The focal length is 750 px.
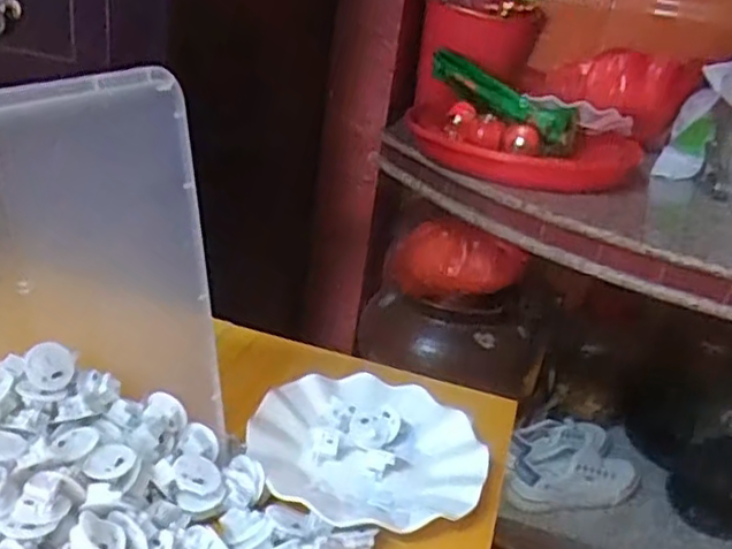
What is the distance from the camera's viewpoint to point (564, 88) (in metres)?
1.25

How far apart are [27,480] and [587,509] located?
3.288ft

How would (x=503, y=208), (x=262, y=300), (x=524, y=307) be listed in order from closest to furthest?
(x=503, y=208)
(x=524, y=307)
(x=262, y=300)

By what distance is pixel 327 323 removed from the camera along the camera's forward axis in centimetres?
154.4

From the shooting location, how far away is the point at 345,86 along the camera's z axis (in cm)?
125.5

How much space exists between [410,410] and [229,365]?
0.22 metres

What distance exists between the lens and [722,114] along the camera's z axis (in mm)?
1082

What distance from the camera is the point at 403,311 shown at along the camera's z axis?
1.30 metres

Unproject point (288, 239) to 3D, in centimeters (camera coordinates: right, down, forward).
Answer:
(-14.7, -6.5, 142.4)

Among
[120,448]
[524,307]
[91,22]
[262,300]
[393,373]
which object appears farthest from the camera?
[262,300]

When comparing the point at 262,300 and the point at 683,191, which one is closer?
the point at 683,191

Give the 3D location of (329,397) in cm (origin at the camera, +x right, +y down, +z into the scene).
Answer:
(-3.1, 10.4, 63.2)

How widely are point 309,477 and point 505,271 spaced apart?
739 millimetres

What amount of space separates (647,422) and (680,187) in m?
0.52

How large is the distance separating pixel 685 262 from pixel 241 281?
2.829 feet

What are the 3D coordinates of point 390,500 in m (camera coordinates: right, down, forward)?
(0.018, 0.166, 0.552)

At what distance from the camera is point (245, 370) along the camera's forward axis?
772 millimetres

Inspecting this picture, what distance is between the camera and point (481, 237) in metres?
1.21

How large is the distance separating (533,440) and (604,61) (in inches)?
24.63

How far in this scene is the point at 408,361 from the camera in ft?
4.53

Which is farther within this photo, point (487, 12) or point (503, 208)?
point (487, 12)

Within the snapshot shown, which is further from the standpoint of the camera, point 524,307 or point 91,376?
point 524,307

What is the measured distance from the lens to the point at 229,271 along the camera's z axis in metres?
1.48
